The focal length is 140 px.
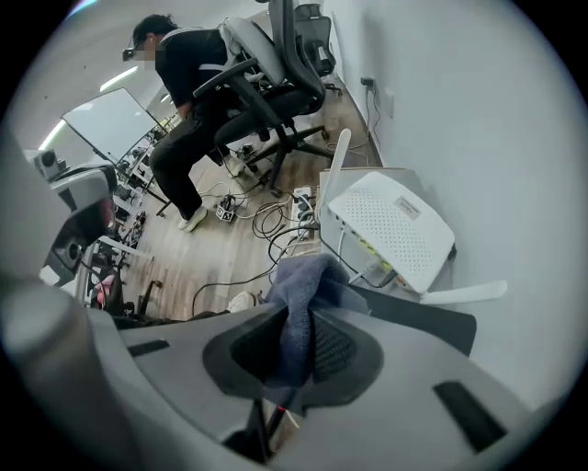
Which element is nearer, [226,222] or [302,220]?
[302,220]

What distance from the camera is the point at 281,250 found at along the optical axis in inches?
25.80

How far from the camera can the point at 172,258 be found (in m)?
0.927

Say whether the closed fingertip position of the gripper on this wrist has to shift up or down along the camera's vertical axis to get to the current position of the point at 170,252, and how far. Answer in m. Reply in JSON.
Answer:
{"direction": "down", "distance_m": 0.105}

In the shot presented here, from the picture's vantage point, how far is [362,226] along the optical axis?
0.181 metres

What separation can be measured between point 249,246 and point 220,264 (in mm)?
214

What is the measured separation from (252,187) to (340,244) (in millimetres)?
928

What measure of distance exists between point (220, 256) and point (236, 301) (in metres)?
0.336

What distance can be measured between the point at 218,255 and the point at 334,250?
797mm

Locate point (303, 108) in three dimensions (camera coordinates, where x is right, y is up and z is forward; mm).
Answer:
(35, 580, 508)

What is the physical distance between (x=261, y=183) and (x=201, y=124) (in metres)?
0.514

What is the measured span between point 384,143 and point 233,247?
980 millimetres

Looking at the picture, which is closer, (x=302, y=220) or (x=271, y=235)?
(x=302, y=220)

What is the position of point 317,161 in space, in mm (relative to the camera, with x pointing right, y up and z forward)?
(149, 509, 898)

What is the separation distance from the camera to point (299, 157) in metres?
0.966

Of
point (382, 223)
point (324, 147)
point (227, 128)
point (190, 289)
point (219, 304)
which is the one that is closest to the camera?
point (382, 223)

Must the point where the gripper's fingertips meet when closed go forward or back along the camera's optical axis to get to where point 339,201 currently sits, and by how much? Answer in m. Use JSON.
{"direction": "forward", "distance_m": 0.099}

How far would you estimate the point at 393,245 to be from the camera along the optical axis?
0.160m

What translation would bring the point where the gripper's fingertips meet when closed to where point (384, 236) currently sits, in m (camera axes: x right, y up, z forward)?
(0.125, 0.050, 0.061)

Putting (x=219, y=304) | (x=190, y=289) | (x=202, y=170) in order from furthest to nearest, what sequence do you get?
(x=202, y=170) → (x=190, y=289) → (x=219, y=304)

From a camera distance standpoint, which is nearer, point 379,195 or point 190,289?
point 379,195

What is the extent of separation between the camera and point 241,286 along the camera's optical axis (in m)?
0.657

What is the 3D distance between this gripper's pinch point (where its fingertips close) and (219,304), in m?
0.751

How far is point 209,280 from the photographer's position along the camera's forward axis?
0.730 m

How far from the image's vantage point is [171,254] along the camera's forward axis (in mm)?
952

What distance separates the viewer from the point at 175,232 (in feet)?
3.475

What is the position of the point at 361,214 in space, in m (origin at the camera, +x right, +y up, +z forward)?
(0.094, 0.028, 0.188)
